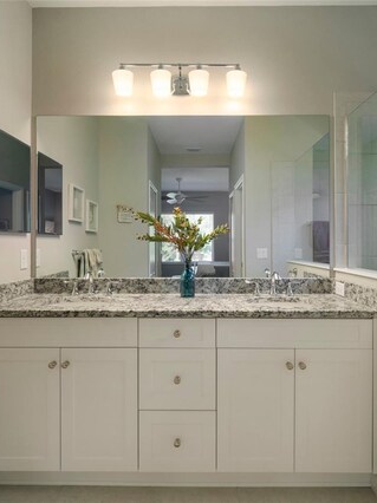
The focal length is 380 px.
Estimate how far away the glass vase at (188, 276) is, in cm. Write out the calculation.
Opposite edges: (187, 261), (187, 297)
Real size: about 20.5 cm
Apparent size = 297 - 261 = 36 px
Depth = focal length * real size / apparent size = 380 * 20.5 / 36 = 216.4 cm
